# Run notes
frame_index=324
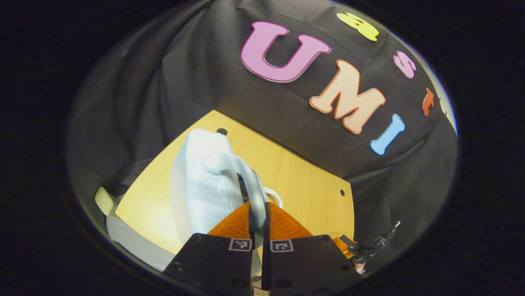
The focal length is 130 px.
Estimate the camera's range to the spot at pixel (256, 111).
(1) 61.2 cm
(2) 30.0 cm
1
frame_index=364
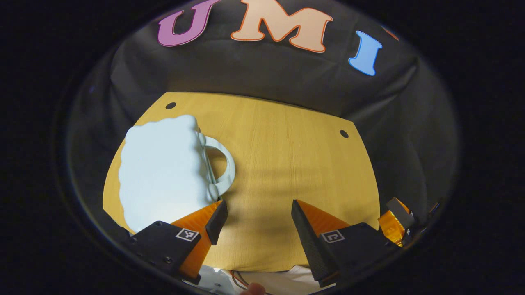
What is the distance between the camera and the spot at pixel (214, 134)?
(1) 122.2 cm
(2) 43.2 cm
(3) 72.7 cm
2
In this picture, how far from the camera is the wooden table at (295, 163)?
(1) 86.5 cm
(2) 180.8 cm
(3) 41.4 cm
3
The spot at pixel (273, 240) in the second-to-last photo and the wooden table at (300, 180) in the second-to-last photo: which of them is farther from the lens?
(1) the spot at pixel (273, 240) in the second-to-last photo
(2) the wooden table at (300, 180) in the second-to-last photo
2
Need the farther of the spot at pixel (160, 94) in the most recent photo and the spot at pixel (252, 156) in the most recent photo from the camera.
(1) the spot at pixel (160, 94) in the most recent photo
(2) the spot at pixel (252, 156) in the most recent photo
1
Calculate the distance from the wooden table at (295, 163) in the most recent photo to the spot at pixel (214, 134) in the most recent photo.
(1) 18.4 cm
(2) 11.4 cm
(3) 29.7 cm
3
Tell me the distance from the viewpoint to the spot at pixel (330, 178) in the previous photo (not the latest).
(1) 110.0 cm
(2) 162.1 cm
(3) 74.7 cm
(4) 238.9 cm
3
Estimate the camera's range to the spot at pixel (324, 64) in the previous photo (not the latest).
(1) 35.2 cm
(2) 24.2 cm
1
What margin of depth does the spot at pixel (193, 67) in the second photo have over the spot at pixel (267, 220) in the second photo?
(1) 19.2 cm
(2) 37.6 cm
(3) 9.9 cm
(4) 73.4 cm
3
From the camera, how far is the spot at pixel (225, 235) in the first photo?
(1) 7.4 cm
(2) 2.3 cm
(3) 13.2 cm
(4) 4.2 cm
1
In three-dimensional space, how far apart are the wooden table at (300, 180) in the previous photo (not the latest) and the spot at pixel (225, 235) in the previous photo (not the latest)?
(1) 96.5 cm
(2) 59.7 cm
2
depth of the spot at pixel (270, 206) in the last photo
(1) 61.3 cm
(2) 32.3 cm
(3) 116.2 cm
2
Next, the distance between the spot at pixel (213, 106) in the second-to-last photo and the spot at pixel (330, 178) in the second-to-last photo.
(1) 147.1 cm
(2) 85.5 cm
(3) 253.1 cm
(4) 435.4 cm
2
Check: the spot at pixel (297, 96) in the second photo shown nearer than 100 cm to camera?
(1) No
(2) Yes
2
